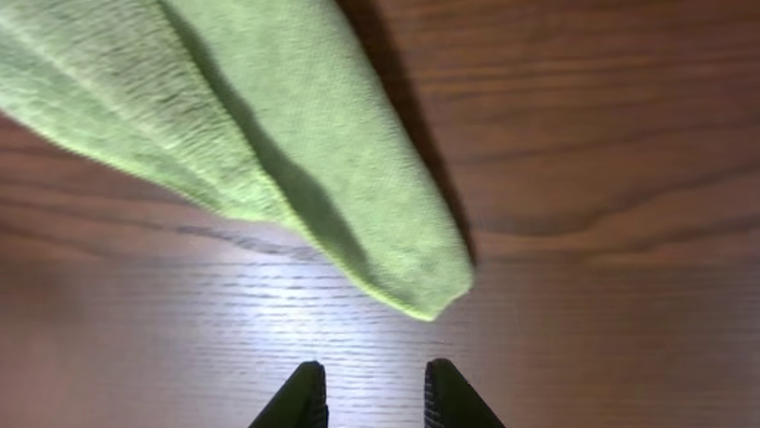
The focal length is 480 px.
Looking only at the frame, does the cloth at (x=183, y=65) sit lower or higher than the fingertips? Higher.
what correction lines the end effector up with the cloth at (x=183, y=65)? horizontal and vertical Left: 7.1 cm; up: 5.1 cm.
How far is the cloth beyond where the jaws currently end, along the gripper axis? 11.5 cm.
